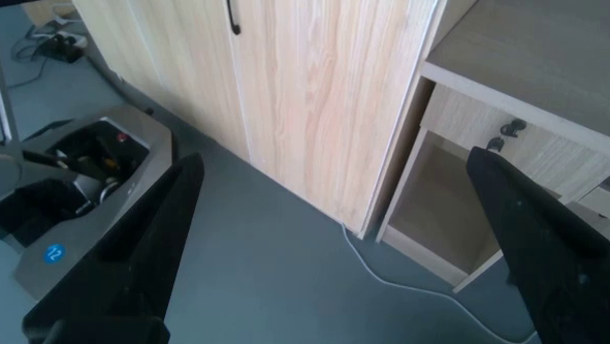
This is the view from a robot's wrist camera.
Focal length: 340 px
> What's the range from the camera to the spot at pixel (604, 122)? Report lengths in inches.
I'd estimate 19.4 inches.
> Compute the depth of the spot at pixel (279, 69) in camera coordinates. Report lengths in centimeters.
Maybe 75.8 centimeters.
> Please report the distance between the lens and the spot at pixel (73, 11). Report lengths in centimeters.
Roughly 160.7 centimeters from the viewpoint.
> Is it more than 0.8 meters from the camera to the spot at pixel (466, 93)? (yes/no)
No.
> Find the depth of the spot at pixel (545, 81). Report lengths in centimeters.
Around 54.1 centimeters.
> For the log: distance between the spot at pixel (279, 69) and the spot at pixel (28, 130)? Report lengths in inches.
I get 42.9 inches.
